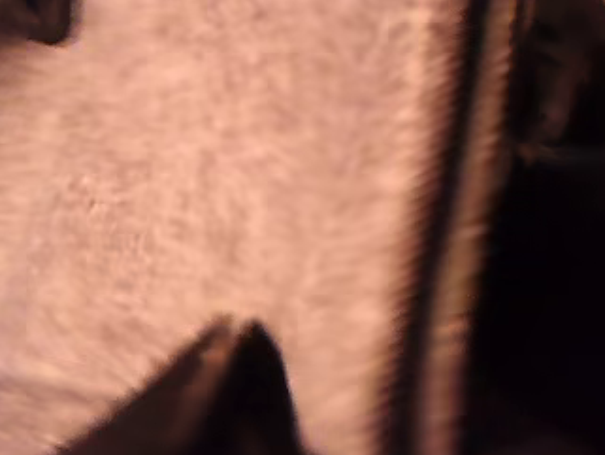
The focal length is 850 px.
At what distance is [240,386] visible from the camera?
4.61 inches

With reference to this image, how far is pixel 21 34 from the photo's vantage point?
0.178 m

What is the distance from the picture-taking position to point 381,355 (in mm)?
96

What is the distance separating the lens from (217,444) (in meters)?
0.111

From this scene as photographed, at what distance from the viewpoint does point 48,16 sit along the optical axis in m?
0.168

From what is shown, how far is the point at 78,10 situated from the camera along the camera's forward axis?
167 millimetres

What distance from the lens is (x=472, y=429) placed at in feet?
0.312

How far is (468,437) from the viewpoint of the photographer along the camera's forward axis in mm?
94
